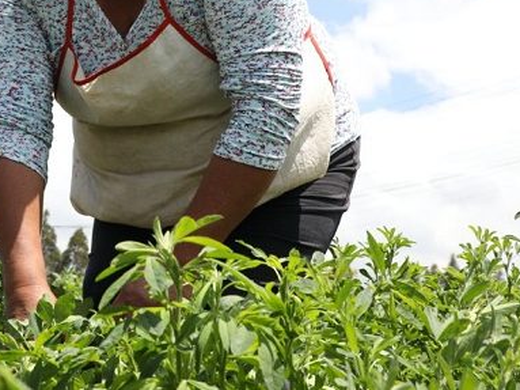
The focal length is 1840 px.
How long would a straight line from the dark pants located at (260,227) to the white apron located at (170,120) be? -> 21 centimetres
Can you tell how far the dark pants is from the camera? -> 273 centimetres
